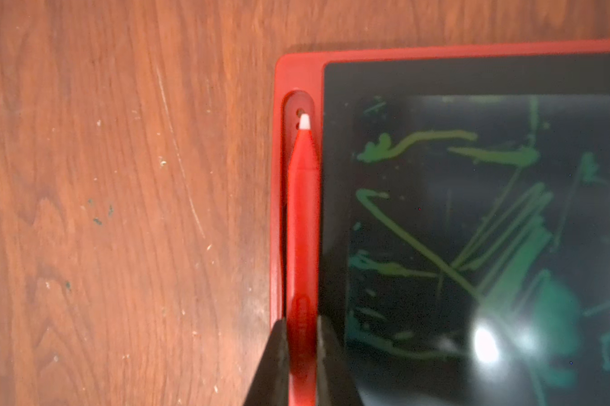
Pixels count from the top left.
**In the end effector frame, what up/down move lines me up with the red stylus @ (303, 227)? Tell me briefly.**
34 mm up.

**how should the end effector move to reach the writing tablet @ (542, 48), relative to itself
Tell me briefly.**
57 mm right, 79 mm up and 16 mm forward, relative to the hand.

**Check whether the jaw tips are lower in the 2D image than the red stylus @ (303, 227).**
Yes.

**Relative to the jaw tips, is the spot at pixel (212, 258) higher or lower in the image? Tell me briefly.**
In the image, the spot at pixel (212, 258) appears higher than the jaw tips.

